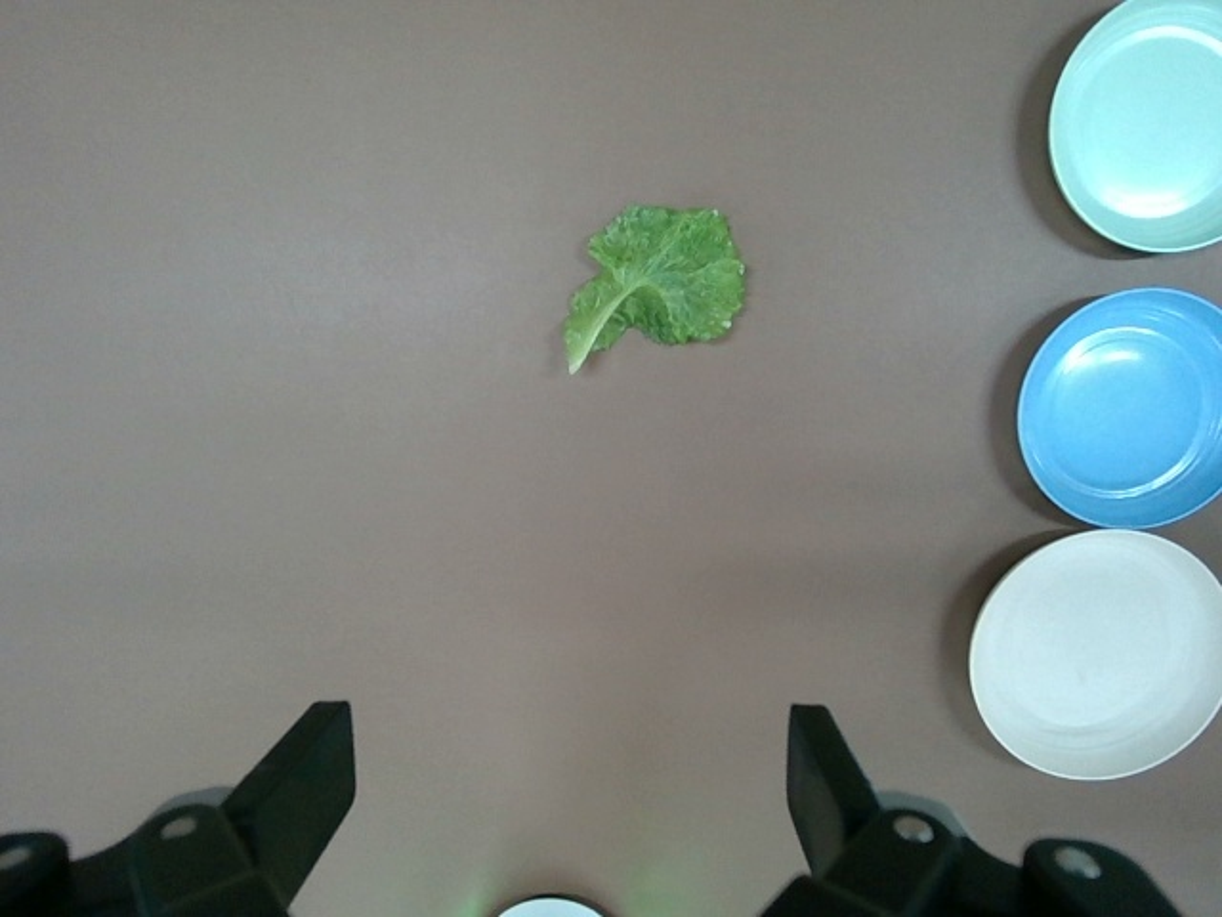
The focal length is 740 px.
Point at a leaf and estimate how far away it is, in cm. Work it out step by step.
Pixel: (669, 281)
Edge pixels: (573, 296), (737, 257)
Apparent size = sqrt((737 - 573)^2 + (296 - 257)^2) = 169 px
Physical size: about 13.7 cm
Depth = focal length * physical size / apparent size = 740 * 13.7 / 169 = 60.0 cm
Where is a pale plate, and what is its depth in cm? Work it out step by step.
Pixel: (1096, 640)
Edge pixels: (1095, 532), (1095, 778)
Apparent size = 778 - 532 = 246 px
Physical size: about 22.3 cm
Depth = focal length * physical size / apparent size = 740 * 22.3 / 246 = 67.1 cm
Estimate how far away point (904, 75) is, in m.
0.592
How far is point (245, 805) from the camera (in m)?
0.115
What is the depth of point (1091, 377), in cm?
61.3
